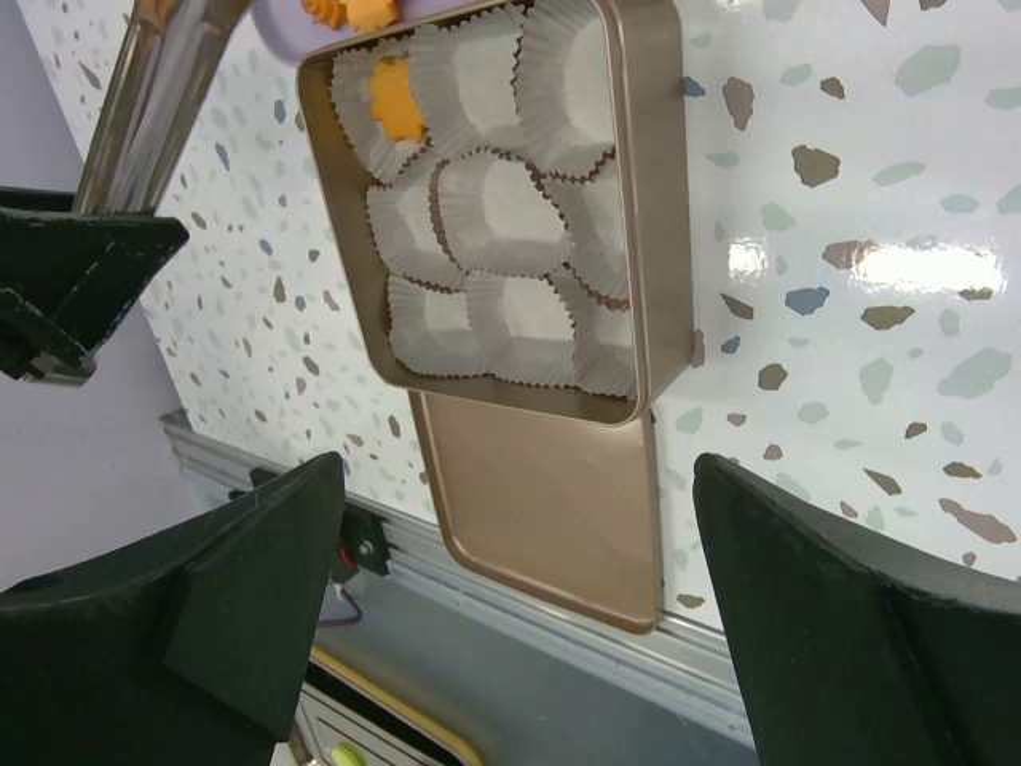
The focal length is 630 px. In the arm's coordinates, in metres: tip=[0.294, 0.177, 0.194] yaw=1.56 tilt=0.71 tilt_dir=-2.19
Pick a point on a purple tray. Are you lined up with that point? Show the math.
Purple tray: pixel (289, 31)
Where the gripper would land if it went straight down: (758, 274)
Offset right in the picture ≈ -0.297 m
Offset up in the picture ≈ 0.102 m
Picture right, in the arm's axes = (cos(yaw), sin(yaw)) = (cos(1.56), sin(1.56)) = (0.011, 1.000)
Picture up, in the arm's axes = (-sin(yaw), cos(yaw)) = (-1.000, 0.011)
Move = offset right · picture right + offset up · picture up = -0.297 · (0.011, 1.000) + 0.102 · (-1.000, 0.011) = (-0.105, -0.296) m
Goal = tip + move = (0.294, 0.177) + (-0.105, -0.296) = (0.189, -0.119) m
Length of the move = √((-0.105)² + (-0.296)²) = 0.314 m
Lined up (within 0.02 m)? 0.314 ≥ 0.02, so no
